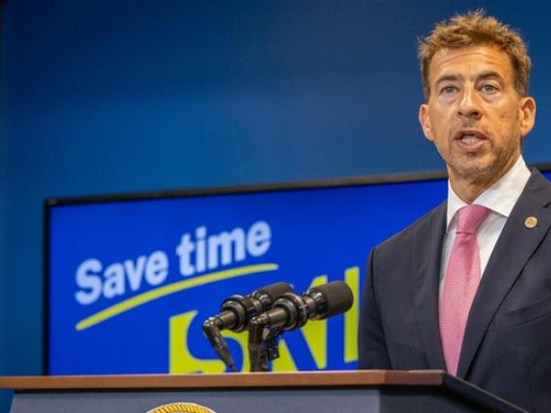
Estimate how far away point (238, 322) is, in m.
3.890
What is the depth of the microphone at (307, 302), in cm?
393.9
